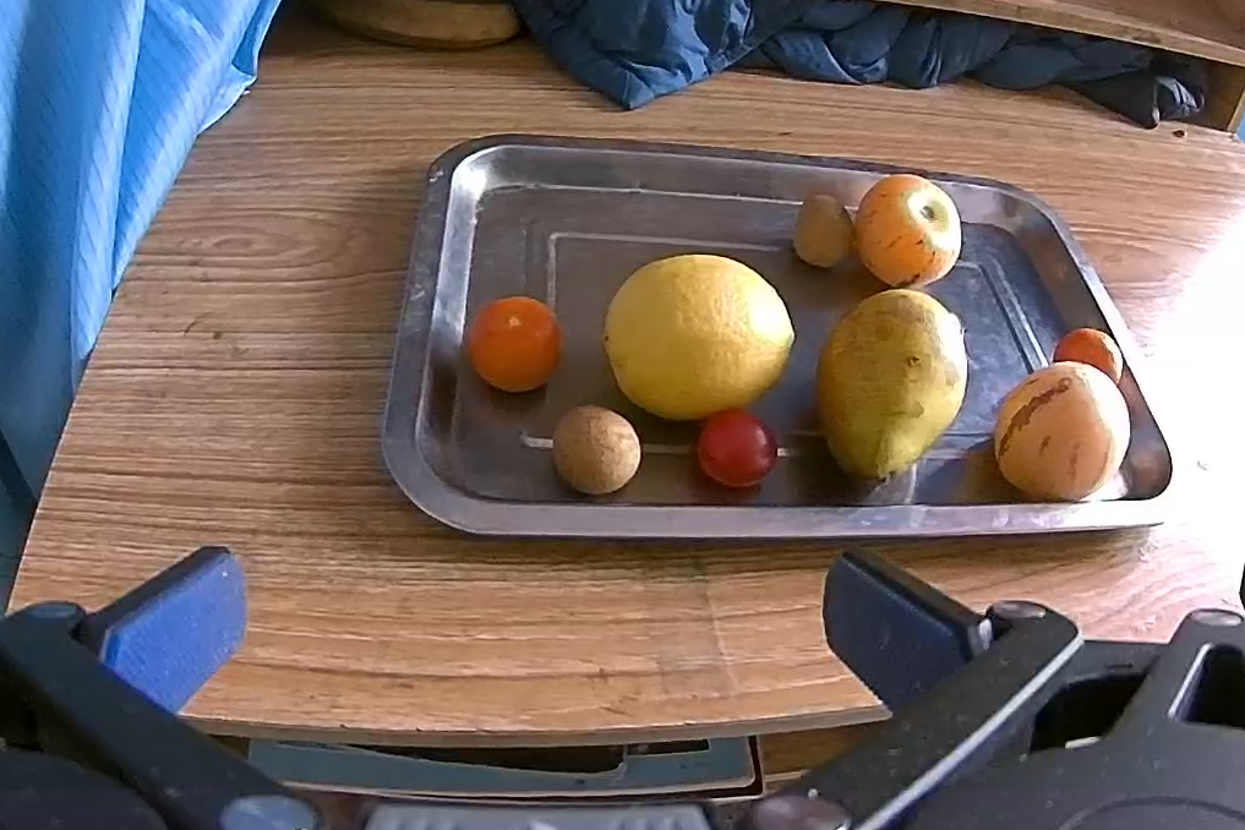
1. Which direction, right or left as seen by the camera, moves the round tan fruit at (1060,424) horizontally farther from the lemon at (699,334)?
right
2. Which of the lemon or the cherry tomato at (733,446) would be the wrong answer to 'which is bigger in real life?'
the cherry tomato
3. Suppose the round tan fruit at (1060,424) was accidentally set down in the lemon's spot. To return it, should it go left or right in this view?
right
4. For a close-range photo scan at the same distance, which of the cherry tomato at (733,446) or the lemon would take more shots to cover completely?
the lemon
